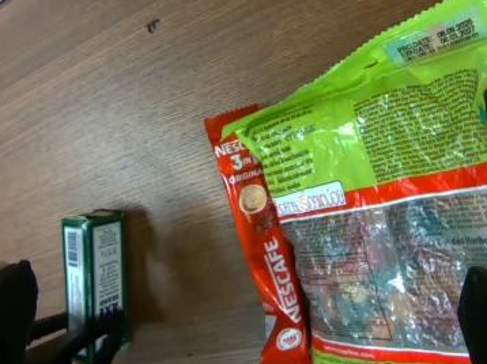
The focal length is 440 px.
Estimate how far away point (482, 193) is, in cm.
16.8
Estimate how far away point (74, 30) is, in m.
0.335
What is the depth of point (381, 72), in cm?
20.1
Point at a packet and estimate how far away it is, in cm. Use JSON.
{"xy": [244, 178], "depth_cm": 25.4}
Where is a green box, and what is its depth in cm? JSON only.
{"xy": [93, 232], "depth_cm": 27.7}
